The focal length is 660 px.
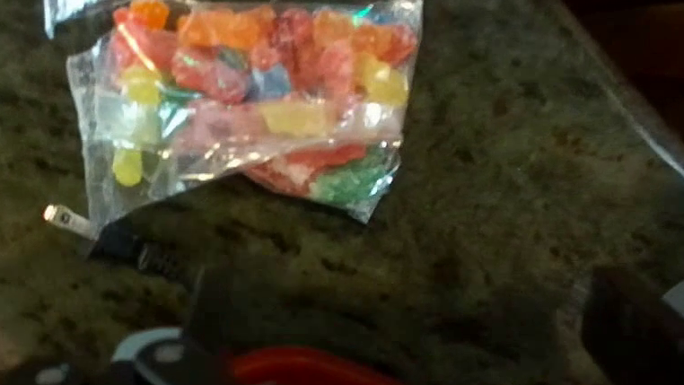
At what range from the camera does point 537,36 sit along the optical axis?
0.269 meters

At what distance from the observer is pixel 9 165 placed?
24.8 cm

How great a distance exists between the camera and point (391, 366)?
29.1 centimetres

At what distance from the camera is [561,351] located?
0.986 feet

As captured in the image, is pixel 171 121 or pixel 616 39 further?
pixel 616 39

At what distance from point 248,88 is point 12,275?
12.7cm

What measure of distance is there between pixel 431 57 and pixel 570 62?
56mm

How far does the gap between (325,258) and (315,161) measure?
52 mm

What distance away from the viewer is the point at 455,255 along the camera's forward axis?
28.4cm

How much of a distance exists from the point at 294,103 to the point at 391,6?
0.182ft

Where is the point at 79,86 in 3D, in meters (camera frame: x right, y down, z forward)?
(-0.086, -0.035, 0.212)

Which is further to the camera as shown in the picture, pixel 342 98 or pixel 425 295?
pixel 425 295

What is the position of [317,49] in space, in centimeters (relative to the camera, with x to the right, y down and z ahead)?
(-0.9, -5.1, 23.8)

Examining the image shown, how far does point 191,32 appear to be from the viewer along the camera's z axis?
8.98 inches

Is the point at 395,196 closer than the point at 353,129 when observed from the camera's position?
No

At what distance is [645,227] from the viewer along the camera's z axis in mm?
293

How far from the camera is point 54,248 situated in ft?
0.843

